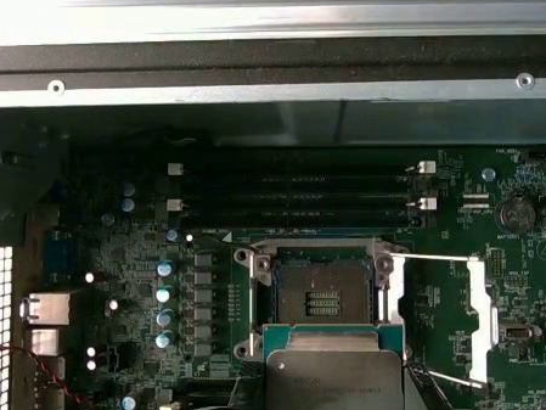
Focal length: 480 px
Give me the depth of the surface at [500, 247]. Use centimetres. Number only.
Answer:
27.5
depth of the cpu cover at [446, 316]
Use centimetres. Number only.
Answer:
27.6
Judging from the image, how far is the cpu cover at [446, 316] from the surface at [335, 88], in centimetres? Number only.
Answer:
18.9
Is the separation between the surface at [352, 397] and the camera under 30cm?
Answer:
Yes
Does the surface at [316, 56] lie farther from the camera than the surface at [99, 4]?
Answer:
No
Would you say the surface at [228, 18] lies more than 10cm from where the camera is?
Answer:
Yes
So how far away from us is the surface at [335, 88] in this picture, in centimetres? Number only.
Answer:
13.8
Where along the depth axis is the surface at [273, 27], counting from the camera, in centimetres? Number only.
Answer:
30.5
